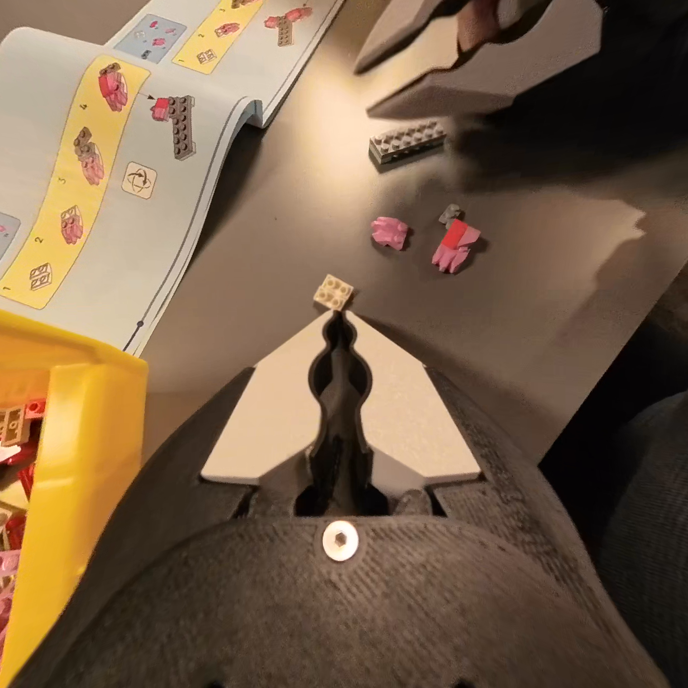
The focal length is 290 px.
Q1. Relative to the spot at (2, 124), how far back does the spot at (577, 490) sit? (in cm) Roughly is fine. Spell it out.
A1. Five centimetres.

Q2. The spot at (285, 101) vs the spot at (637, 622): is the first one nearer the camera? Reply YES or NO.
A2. NO.

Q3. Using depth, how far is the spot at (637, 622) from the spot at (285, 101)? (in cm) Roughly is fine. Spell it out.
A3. Thirty-six centimetres.

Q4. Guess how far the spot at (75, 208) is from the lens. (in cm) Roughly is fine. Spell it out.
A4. Sixteen centimetres.

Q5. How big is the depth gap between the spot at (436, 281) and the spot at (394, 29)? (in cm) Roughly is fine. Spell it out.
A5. Five centimetres.

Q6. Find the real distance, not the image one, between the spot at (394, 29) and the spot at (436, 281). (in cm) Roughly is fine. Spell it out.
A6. Eleven centimetres.

